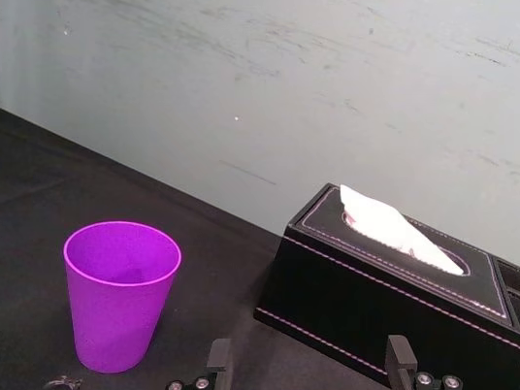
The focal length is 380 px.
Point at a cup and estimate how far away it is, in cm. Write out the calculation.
Pixel: (122, 263)
Edge pixels: (118, 221), (136, 364)
Span in the image = √((136 - 118)² + (364 - 221)²) = 144 px
Actual span ≈ 9.4 cm
Distance from the camera = focal length · actual span / span in the image = 380 · 9.4 / 144 = 24.8 cm
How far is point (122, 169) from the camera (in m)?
0.479
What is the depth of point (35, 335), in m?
0.248
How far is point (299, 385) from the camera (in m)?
0.282
